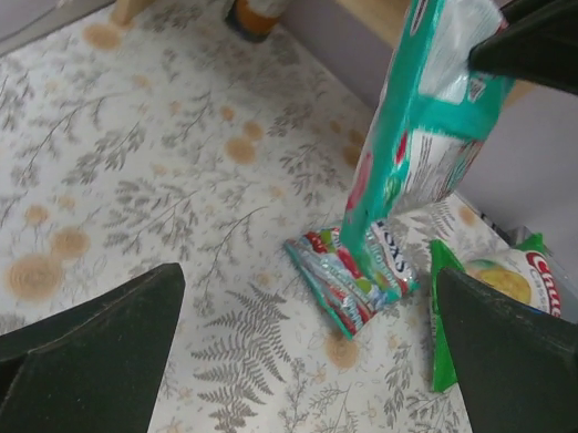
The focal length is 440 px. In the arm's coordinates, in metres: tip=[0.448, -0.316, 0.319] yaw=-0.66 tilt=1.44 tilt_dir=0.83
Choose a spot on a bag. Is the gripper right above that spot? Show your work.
Bag: pixel (426, 106)
Where the gripper would land: (131, 395)
Error right in the picture ~ 0.061 m
Error up in the picture ~ 0.101 m
Picture right, in the arm's axes = (cos(yaw), sin(yaw)) = (cos(-0.66), sin(-0.66)) = (0.790, -0.613)
Picture up, in the arm's axes = (-sin(yaw), cos(yaw)) = (0.613, 0.790)
Move = error right * picture right + error up * picture up = 0.061 * (0.790, -0.613) + 0.101 * (0.613, 0.790) = (0.110, 0.042) m
Target = tip + move = (0.448, -0.316) + (0.110, 0.042) = (0.558, -0.274) m
Length of the move = sqrt(0.110**2 + 0.042**2) = 0.118 m
Lined up (within 0.02 m)? 0.118 >= 0.02, so no
